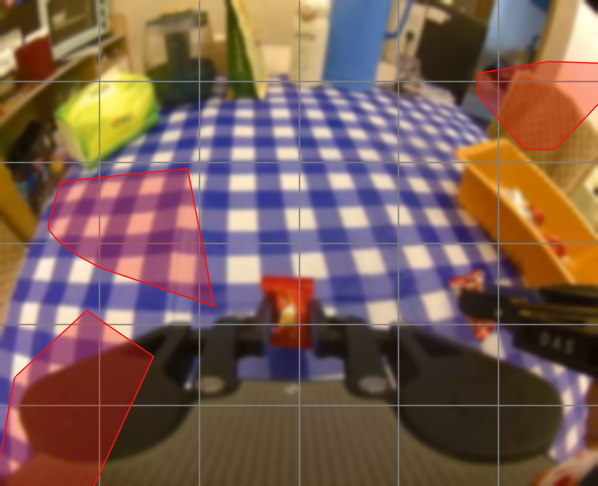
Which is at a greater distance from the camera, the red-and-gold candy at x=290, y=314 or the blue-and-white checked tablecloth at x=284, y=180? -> The blue-and-white checked tablecloth.
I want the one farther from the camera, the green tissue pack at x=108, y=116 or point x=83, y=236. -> The green tissue pack at x=108, y=116.
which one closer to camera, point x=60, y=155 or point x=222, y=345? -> Point x=222, y=345.
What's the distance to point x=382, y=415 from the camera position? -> 4.9 cm.
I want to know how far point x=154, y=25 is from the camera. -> 30.0 cm.
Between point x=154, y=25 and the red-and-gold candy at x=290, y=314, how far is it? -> 45.2 cm.
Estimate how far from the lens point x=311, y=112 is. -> 42.2 cm.
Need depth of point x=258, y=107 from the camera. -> 41.7 cm.
